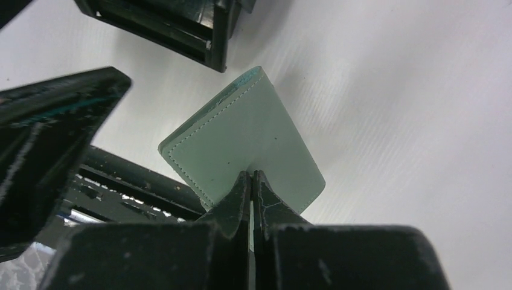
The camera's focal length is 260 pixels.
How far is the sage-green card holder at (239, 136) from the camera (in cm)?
15.5
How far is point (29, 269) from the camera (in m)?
0.336
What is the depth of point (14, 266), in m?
0.337
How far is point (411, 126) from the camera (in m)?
0.229
